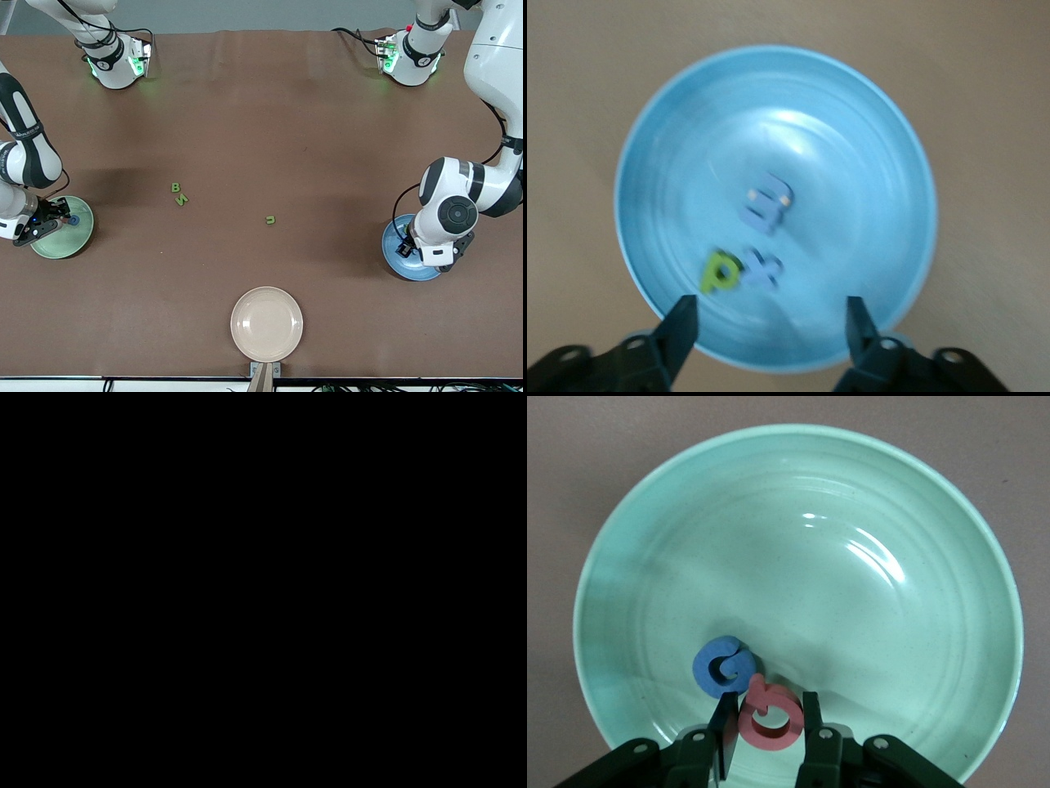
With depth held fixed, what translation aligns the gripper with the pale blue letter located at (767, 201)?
left: 0.6 cm / up: 5.7 cm
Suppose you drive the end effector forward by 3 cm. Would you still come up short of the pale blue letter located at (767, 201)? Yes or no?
yes
